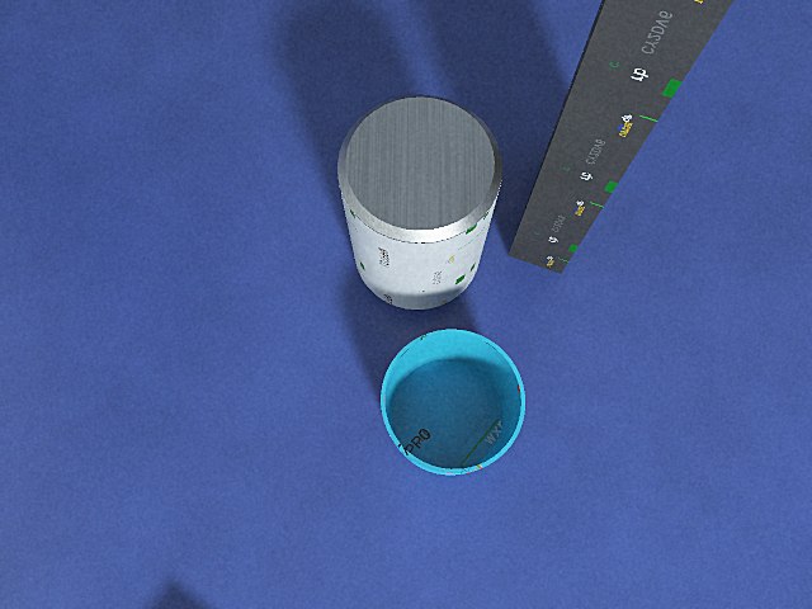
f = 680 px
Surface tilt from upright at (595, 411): 90°
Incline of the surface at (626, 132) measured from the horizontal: 90°
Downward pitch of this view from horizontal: 73°
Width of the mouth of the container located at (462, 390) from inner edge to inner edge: 65 mm
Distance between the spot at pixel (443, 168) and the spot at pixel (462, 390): 133 mm
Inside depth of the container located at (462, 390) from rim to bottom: 50 mm
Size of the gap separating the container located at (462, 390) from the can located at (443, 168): 26 mm
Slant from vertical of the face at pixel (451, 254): 0°
